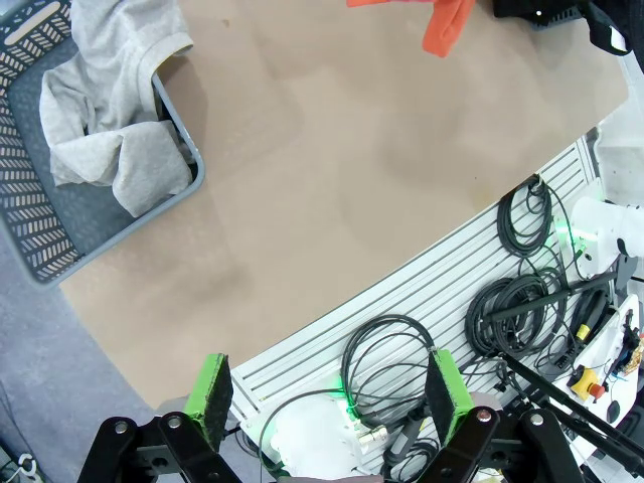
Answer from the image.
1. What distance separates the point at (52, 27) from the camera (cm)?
~30.3 centimetres
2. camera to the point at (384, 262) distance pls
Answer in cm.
~50.3 centimetres
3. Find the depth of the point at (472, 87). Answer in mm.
~493 millimetres
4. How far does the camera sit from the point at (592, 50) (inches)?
~21.7 inches
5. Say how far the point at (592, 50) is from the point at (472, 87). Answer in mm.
~406 millimetres
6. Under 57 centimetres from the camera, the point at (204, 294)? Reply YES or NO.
YES
